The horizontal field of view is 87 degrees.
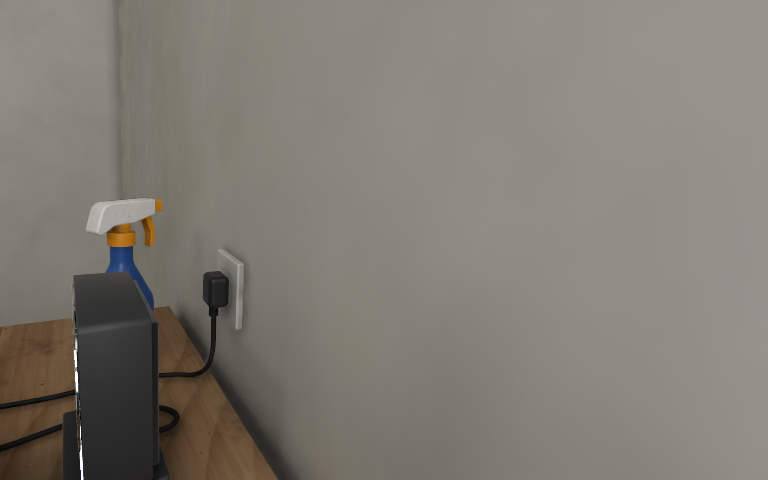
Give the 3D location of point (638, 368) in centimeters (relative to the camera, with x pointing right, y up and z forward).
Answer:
(9.5, -4.8, 15.0)

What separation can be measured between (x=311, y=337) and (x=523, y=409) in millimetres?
209

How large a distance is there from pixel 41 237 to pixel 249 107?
1.38 m

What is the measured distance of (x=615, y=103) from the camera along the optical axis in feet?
0.50

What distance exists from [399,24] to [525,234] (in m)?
0.15

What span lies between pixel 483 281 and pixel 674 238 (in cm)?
8.5

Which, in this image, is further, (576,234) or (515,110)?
(515,110)

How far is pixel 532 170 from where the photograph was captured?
0.592ft

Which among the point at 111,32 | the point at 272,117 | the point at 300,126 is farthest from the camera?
the point at 111,32

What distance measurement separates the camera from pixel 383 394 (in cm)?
27.3

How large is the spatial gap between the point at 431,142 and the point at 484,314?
0.327 feet

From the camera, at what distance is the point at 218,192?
55.2cm

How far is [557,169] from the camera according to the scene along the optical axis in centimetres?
17.1

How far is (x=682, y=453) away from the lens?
0.458ft

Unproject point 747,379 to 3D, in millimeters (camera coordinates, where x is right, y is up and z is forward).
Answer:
(113, -44, 125)

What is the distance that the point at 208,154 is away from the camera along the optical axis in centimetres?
58.3

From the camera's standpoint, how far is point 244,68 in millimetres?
457

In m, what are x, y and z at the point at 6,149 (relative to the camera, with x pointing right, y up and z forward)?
(-1.196, 0.287, 1.272)

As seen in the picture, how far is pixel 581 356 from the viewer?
16.6cm

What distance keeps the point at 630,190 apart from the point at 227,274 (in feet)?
1.51

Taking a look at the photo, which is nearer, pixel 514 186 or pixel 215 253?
pixel 514 186

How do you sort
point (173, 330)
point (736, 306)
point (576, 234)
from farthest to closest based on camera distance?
point (173, 330) > point (576, 234) > point (736, 306)

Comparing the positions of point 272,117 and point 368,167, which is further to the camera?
point 272,117
